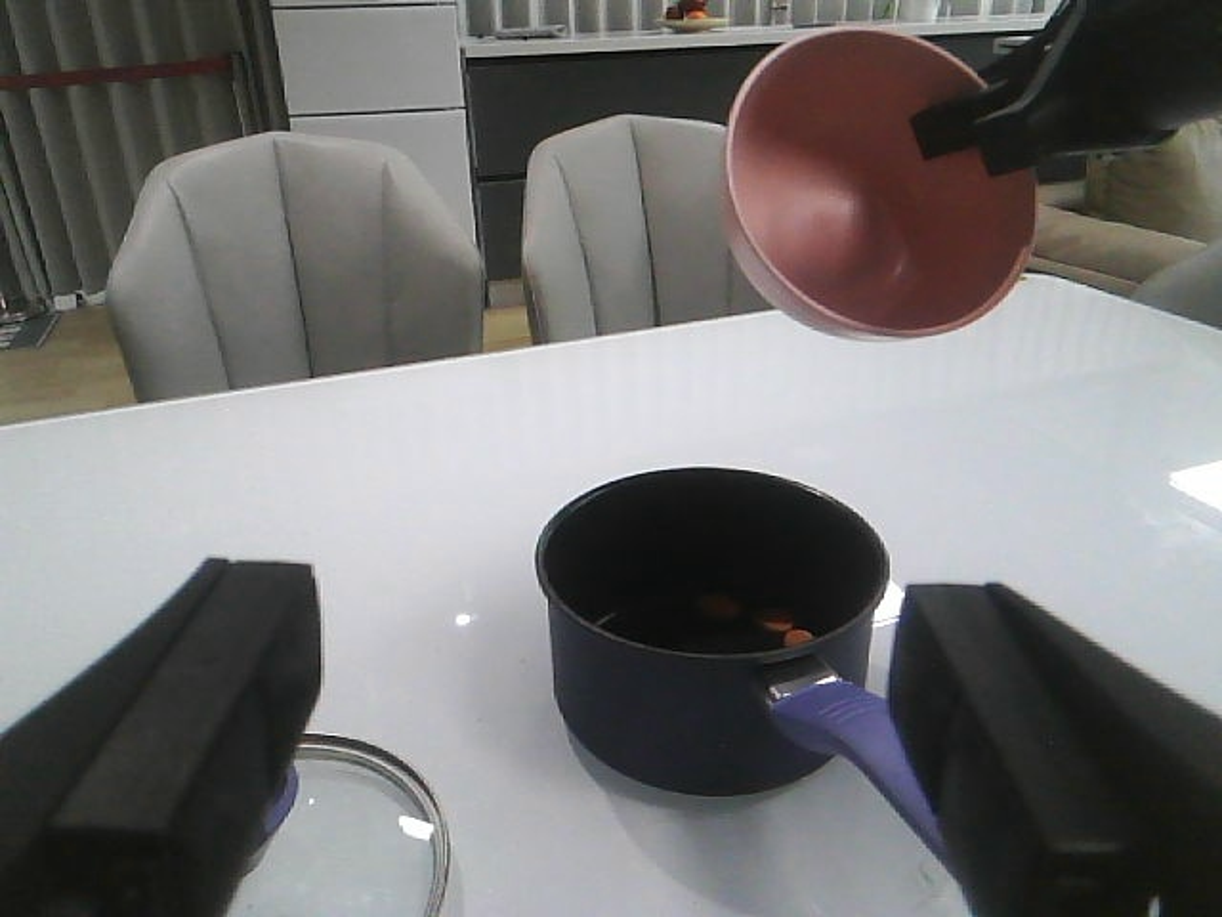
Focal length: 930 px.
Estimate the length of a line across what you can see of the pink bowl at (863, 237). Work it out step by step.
True size ~ 12.2 cm
Edge pixels: (728, 181), (1033, 181)
Apparent size = 1033 - 728 = 305 px
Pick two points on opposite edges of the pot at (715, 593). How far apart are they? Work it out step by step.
True size ~ 15.0 cm
Edge pixels: (559, 706), (867, 648)
Apparent size = sqrt((867 - 559)**2 + (706 - 648)**2) = 313 px
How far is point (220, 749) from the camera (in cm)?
7.4
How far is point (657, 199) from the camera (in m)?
1.454
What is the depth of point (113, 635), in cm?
54.8
